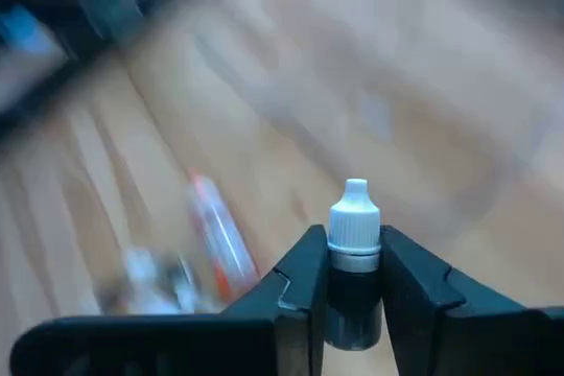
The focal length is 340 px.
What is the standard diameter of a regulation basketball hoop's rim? 18 inches (about 46 cm)
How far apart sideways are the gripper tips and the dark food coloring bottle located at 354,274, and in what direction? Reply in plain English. 3 millimetres left to line up with the dark food coloring bottle located at 354,274.
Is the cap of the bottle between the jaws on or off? The cap is on the bottle.
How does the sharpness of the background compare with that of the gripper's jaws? The background is heavily blurred, whereas the jaws appear considerably sharper.
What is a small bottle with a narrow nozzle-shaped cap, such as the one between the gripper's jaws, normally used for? It is normally used for storing a liquid and dispensing it in small amounts, such as drops.
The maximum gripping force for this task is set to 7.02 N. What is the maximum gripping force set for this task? The maximum gripping force is set to 7.02 N.
